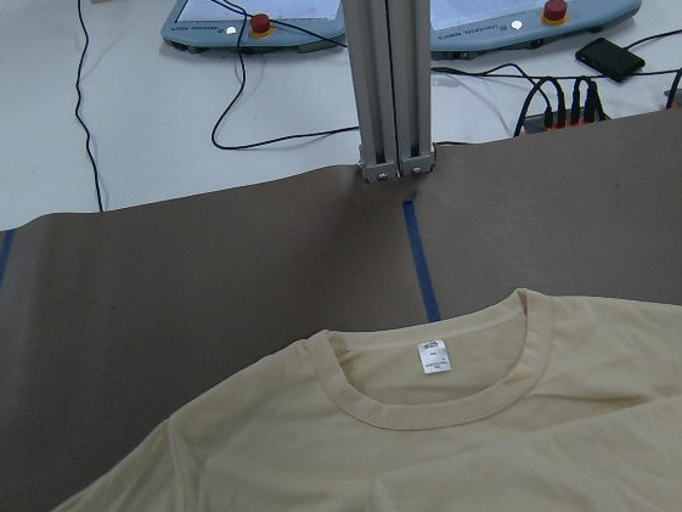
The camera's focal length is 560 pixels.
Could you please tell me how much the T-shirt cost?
I'm sorry, but the photo doesn't show what it cost.
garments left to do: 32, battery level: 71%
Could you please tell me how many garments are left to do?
There are 32 garments left to do.
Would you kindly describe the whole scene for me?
A pale yellow garment with a round neckline and a white label lies on a dark brownish-grey surface marked with blue strips. Behind it, a grey metal upright stands at the edge of the surface. Beyond that is a white area with black cables, a small black box and two blue-grey devices with red buttons.
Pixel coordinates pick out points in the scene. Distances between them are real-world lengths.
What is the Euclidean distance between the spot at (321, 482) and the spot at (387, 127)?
11.3 inches.
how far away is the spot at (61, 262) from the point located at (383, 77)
13.8 inches.
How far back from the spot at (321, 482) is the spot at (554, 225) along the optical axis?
3.6 inches.
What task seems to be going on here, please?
It looks like a robot may be handling a garment, perhaps to fold or flatten it, though a single photo can't confirm this.
